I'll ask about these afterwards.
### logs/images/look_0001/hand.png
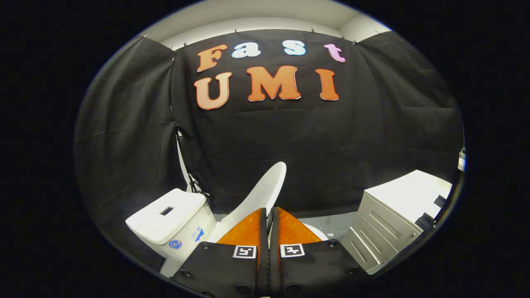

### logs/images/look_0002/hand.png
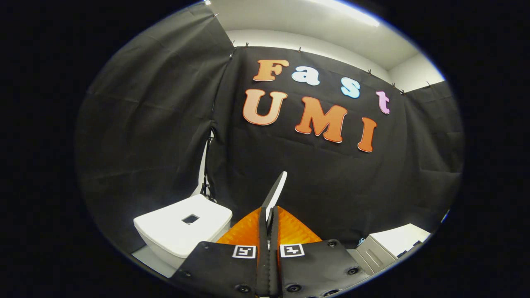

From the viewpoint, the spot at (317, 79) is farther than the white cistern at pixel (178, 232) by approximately 78.3 centimeters.
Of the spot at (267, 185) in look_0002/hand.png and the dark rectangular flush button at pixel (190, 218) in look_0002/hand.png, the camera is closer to the dark rectangular flush button at pixel (190, 218) in look_0002/hand.png.
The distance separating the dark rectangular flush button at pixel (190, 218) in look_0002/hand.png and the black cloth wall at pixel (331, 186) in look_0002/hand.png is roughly 114.3 centimeters.
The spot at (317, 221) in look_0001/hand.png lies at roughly 142.3 centimeters from the camera.
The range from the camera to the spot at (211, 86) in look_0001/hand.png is 104.5 centimeters.
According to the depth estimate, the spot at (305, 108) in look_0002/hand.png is 110.9 centimeters from the camera.
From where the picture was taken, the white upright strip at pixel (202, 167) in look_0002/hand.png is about 147.6 centimeters away.
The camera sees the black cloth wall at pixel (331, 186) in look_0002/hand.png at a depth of 110.4 centimeters.
